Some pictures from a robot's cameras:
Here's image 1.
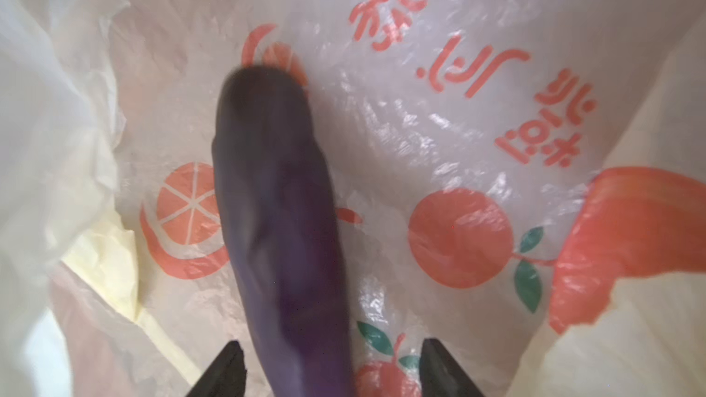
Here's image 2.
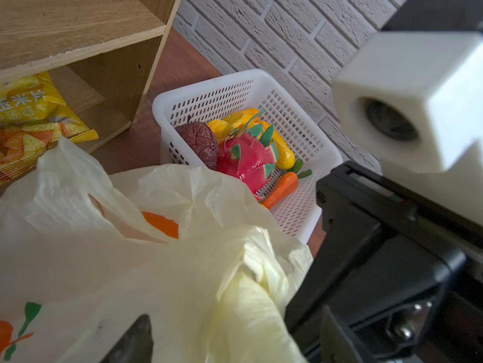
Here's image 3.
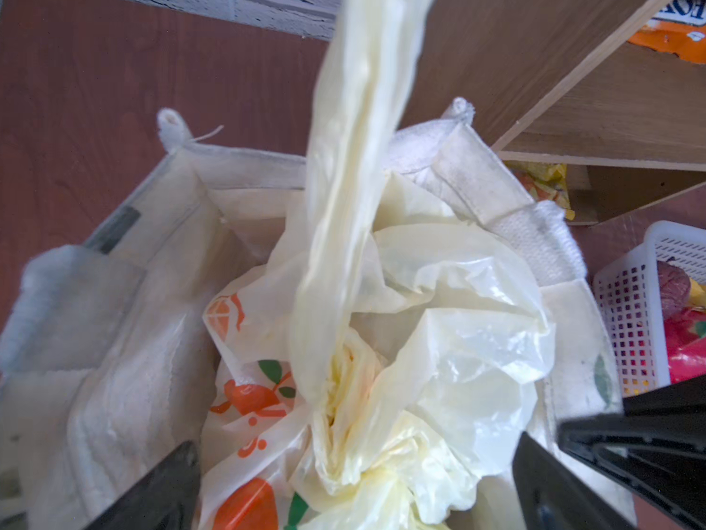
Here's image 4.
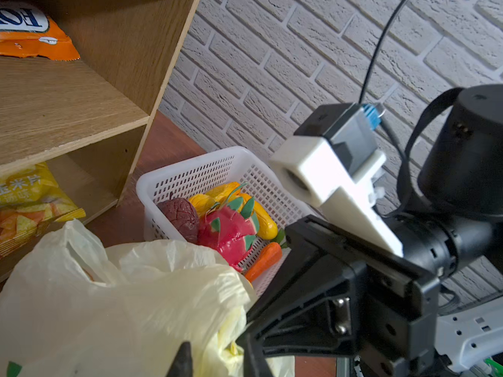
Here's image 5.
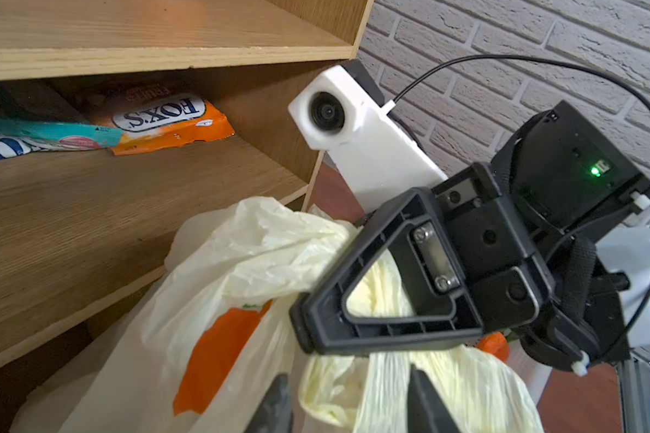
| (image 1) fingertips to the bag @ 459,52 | 10.3 cm |
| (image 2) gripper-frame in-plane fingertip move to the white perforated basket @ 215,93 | 3.3 cm to the left and 1.6 cm up |
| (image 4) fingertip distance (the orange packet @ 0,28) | 35.4 cm |
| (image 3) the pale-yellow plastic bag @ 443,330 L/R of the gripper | Right |
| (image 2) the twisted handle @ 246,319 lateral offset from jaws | 0.4 cm to the right |
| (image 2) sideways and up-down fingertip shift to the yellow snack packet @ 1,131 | 23.7 cm to the left and 1.4 cm up |
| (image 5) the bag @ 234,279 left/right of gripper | Left |
